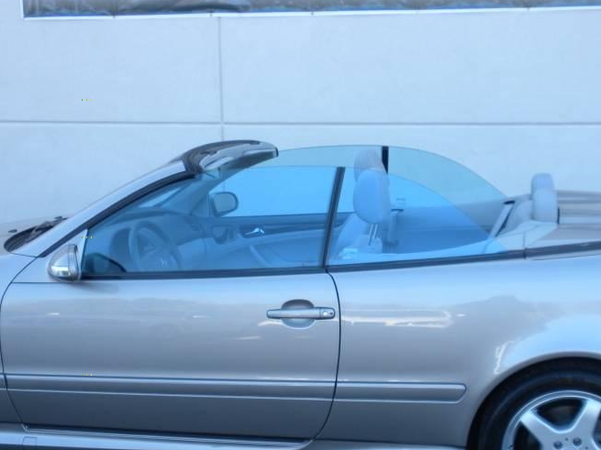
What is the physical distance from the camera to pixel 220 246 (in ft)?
12.9

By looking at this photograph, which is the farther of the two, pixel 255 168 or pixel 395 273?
pixel 255 168

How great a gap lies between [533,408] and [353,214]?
1.05m

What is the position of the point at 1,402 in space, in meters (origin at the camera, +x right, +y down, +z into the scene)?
(-1.20, 0.72, 3.79)

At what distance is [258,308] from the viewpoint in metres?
3.48

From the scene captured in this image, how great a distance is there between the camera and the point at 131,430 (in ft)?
12.2

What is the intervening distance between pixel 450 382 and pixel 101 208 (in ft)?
5.17

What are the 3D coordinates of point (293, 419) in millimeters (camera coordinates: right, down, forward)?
(-28, 744, 3522)

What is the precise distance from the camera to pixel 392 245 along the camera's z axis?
12.1 feet

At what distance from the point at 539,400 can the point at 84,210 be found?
6.54ft

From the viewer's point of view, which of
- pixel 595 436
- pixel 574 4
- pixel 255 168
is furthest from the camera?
pixel 574 4

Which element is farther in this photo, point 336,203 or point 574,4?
point 574,4

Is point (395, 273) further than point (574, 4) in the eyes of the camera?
No

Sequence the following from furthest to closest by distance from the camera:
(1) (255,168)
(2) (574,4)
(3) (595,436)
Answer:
(2) (574,4) → (1) (255,168) → (3) (595,436)

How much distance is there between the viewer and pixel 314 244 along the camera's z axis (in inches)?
144

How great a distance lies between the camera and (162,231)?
3952mm

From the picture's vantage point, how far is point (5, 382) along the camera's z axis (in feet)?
12.3

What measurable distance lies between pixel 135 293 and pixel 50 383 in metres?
0.51

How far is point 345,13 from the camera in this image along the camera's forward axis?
6.93m

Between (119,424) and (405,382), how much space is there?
118 cm

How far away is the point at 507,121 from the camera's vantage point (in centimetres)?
683

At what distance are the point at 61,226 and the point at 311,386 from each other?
4.15ft

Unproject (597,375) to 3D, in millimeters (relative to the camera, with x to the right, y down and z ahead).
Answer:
(1076, 544, 3268)
